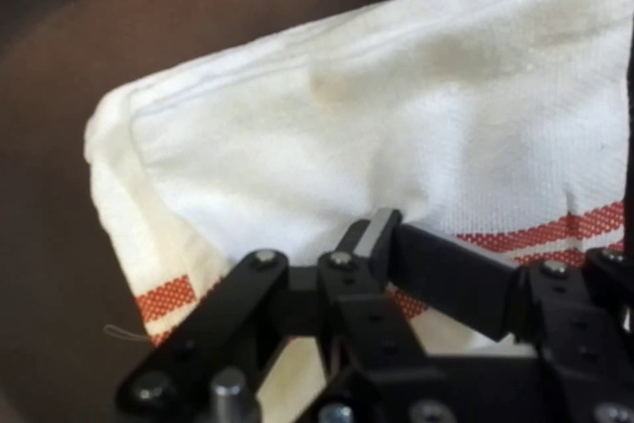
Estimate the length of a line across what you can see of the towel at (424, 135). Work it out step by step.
True size ≈ 16.8 cm
Edges: (93, 199), (628, 97)
Apparent size = sqrt((628 - 93)^2 + (199 - 97)^2) = 545 px
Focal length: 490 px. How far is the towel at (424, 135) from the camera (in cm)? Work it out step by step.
Depth = focal length * true size / apparent size = 490 * 16.8 / 545 = 15.1 cm
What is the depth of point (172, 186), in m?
0.157
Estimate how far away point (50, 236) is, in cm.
18.4
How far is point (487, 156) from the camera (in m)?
0.150
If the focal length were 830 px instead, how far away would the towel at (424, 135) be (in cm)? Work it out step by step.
Depth = focal length * true size / apparent size = 830 * 16.8 / 545 = 25.6 cm
